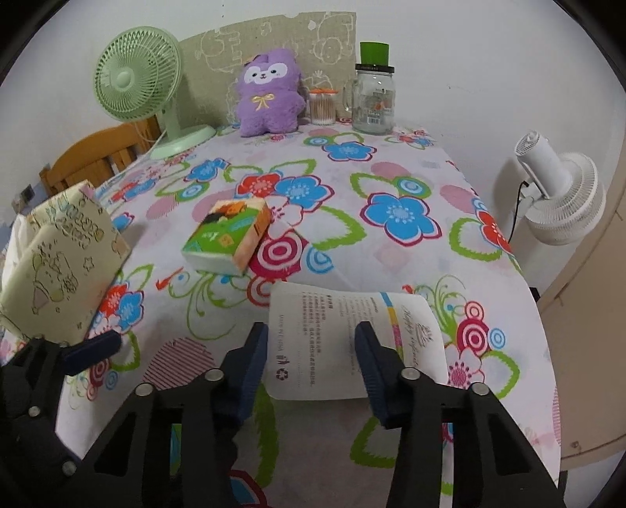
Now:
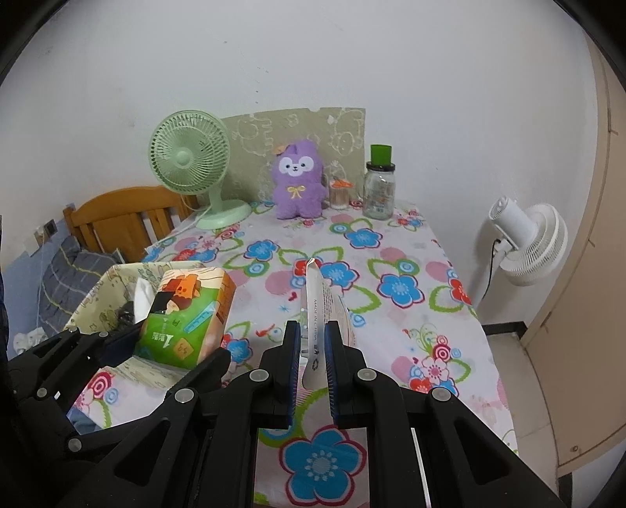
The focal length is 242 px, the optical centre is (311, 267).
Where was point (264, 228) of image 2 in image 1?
[221, 148]
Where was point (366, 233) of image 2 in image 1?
[354, 146]
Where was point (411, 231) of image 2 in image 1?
[417, 149]
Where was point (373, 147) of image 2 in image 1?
[363, 45]
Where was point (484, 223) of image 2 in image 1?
[505, 165]
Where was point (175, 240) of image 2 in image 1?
[124, 176]
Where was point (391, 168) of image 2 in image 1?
[389, 69]
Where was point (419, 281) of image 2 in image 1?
[431, 207]
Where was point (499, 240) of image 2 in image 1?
[527, 184]
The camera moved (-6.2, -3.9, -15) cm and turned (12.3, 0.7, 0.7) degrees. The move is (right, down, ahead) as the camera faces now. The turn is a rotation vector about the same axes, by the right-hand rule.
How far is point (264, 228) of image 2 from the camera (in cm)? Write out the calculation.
Same point in image 1: (221, 148)
Lens distortion: too large to triangulate
Depth ≈ 58.1 cm
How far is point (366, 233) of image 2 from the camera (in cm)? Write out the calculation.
Same point in image 1: (354, 146)
Lens distortion: too large to triangulate
Depth ≈ 53.3 cm
